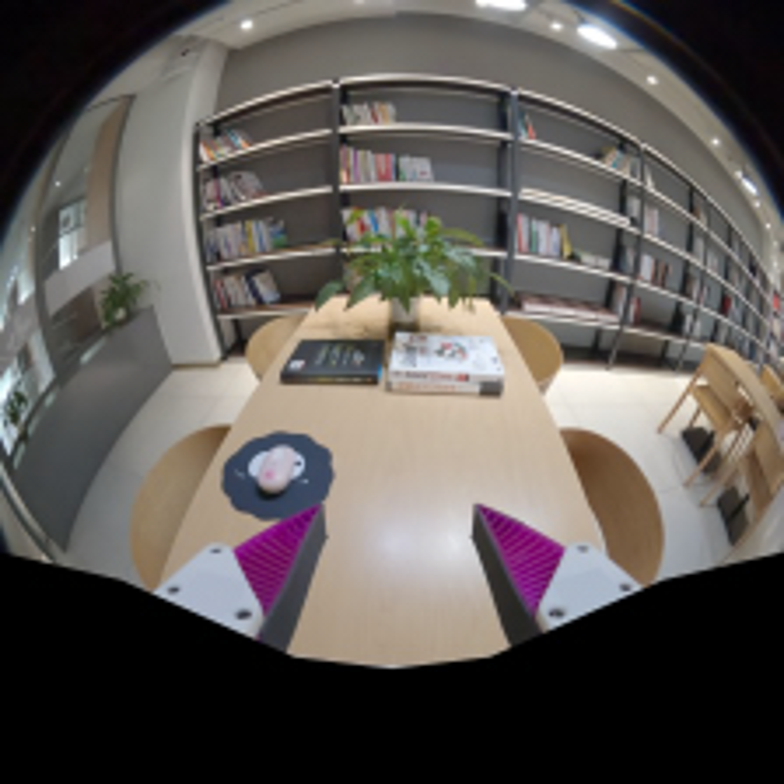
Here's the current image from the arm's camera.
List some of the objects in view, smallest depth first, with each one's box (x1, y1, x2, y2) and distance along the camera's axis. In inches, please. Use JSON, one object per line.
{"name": "wooden table", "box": [164, 298, 606, 665], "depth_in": 14.2}
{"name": "wooden chair", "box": [560, 427, 665, 584], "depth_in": 18.6}
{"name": "pink computer mouse", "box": [259, 444, 298, 494], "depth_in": 18.9}
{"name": "wooden chair", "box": [130, 427, 228, 592], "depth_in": 20.7}
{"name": "green potted plant", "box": [315, 214, 511, 332], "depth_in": 27.4}
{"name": "white book", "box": [388, 332, 504, 382], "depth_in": 28.9}
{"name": "black book", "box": [280, 340, 385, 385], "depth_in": 29.9}
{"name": "wooden chair", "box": [500, 315, 564, 396], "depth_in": 39.6}
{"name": "wooden chair", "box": [245, 315, 304, 378], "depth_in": 41.4}
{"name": "white book", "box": [410, 158, 434, 182], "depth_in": 63.8}
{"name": "white book", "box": [252, 270, 280, 304], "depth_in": 83.4}

